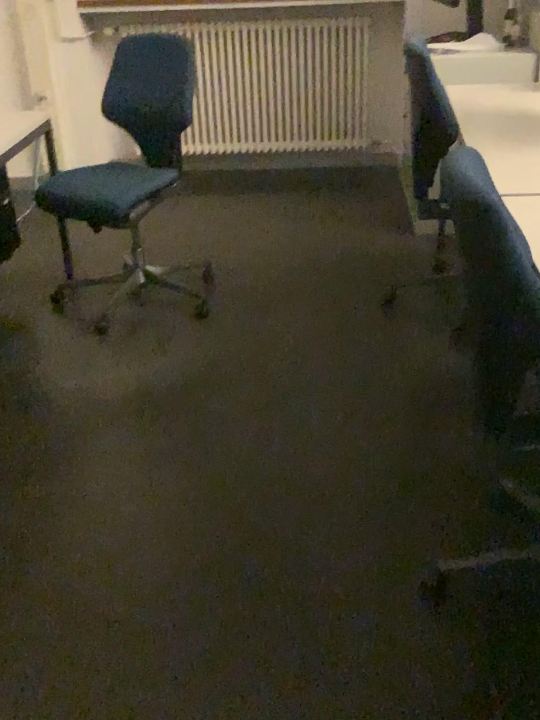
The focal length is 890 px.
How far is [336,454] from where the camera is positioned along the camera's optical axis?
8.49 ft

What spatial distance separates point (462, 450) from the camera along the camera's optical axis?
2561mm

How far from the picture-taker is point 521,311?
1.63 meters

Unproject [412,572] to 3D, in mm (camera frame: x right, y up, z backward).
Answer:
(335, -499, -2101)

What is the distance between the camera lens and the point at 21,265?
4.10 m

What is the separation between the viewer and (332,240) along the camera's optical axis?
166 inches

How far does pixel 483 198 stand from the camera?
1554mm

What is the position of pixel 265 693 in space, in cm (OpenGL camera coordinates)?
(-1, -67, -180)

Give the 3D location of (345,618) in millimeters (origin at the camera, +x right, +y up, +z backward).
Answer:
(166, -572, -1981)

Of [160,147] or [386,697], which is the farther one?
[160,147]

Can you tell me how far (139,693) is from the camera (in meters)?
1.82

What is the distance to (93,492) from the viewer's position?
8.10ft

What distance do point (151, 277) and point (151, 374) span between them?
825 millimetres

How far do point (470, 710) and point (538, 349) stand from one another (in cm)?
72

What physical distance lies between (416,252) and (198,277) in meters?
1.01

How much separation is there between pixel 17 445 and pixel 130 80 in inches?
61.7

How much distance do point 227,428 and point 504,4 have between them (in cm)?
320

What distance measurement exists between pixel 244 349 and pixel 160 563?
1.17 meters

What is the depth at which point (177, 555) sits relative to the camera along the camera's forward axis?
2213 millimetres
